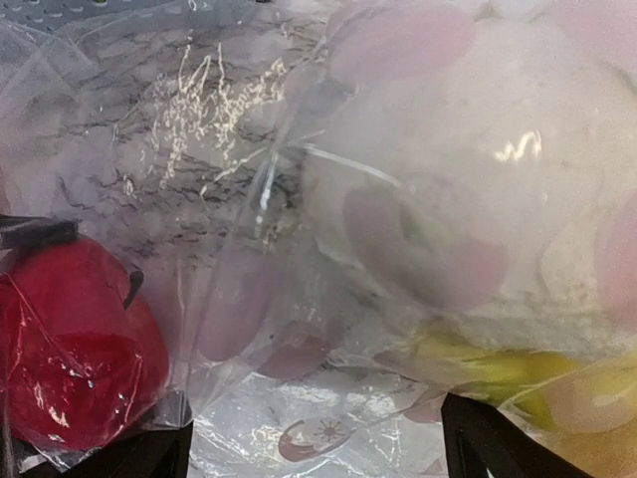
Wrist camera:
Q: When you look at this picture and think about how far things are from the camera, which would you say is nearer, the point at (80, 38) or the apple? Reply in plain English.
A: Comparing the point at (80, 38) with the apple, the nearer to the camera is the apple.
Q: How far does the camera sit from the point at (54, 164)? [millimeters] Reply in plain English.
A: The point at (54, 164) appears at a camera distance of 144 millimetres.
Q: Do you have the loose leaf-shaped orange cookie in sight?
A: No.
